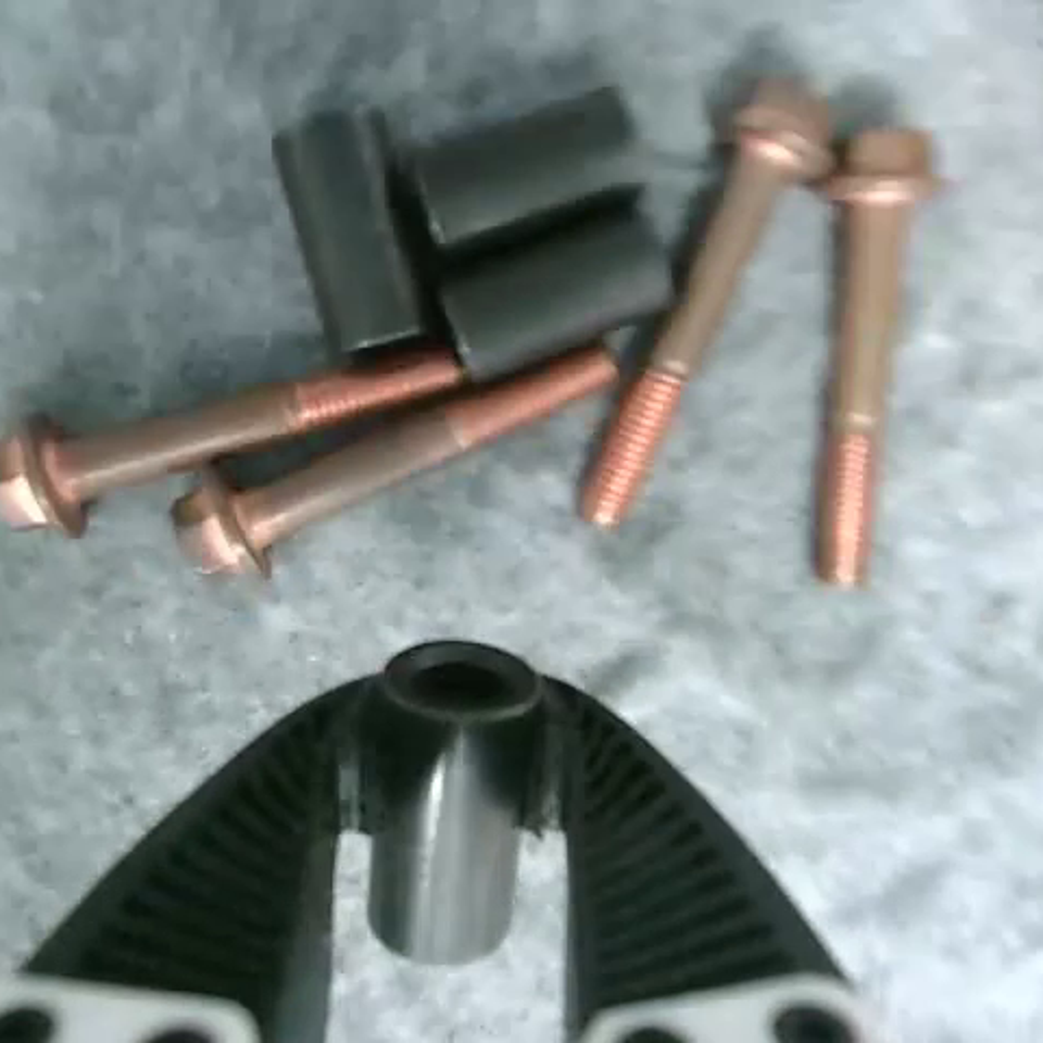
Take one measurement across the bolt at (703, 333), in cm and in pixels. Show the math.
Physical size ≈ 6.9 cm
Opposite edges: (638, 492), (803, 92)
Size in the image = √((803 - 638)² + (492 - 92)²) = 433 px
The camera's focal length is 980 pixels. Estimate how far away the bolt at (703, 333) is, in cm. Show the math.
Distance = focal length × physical size / size in the image = 980 × 6.9 / 433 = 15.6 cm
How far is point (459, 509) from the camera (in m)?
0.168
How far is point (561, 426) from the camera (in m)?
0.167
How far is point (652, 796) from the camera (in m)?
0.103
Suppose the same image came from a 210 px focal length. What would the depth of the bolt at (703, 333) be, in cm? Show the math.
Distance = focal length × physical size / size in the image = 210 × 6.9 / 433 = 3.3 cm
